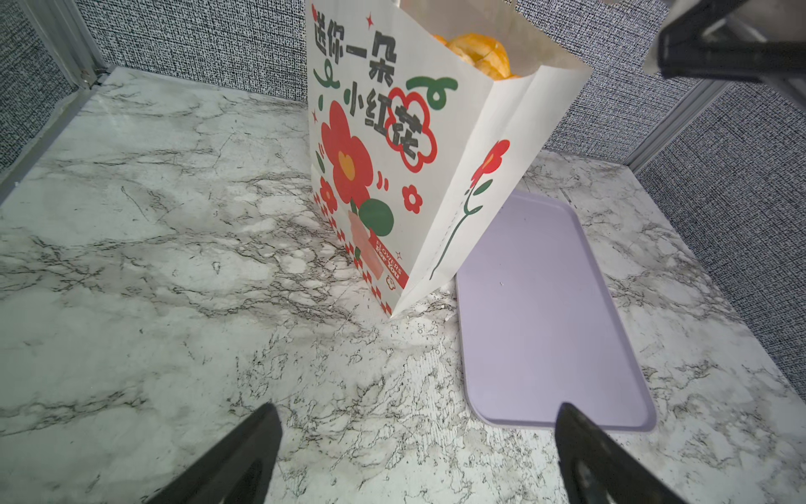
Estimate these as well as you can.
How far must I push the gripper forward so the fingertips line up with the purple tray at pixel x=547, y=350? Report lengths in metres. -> Estimated 0.225 metres.
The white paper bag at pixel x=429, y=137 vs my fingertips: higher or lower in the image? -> In the image, the white paper bag at pixel x=429, y=137 appears higher than the fingertips.
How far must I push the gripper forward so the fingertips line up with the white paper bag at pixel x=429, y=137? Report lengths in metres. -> Estimated 0.135 metres.
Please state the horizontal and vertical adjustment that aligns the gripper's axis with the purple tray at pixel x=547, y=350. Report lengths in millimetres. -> To center the purple tray at pixel x=547, y=350 on the tool axis, the gripper moves 181 millimetres to the right and 186 millimetres down.
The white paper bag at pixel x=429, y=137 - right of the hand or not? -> Yes
